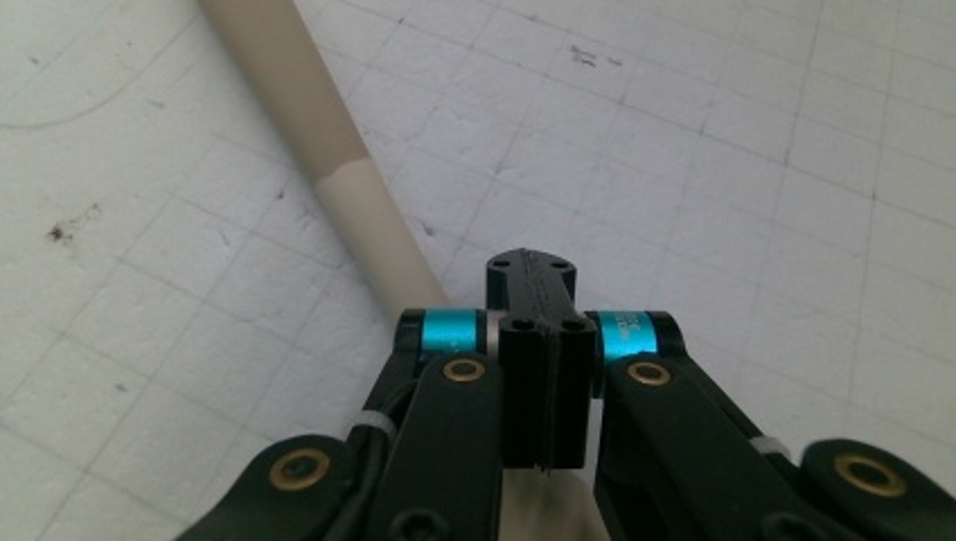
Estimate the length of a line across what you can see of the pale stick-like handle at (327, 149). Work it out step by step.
Actual span ≈ 1.7 cm
Endpoints: (301, 165), (357, 131)
Span in the image = √((357 − 301)² + (165 − 131)²) = 66 px
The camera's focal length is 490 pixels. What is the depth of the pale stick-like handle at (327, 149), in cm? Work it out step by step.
Distance from the camera = focal length × actual span / span in the image = 490 × 1.7 / 66 = 12.6 cm
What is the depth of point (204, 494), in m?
0.097
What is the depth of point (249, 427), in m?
0.103
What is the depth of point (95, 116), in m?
0.131
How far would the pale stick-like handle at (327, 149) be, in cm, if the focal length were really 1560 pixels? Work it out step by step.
Distance from the camera = focal length × actual span / span in the image = 1560 × 1.7 / 66 = 40.2 cm
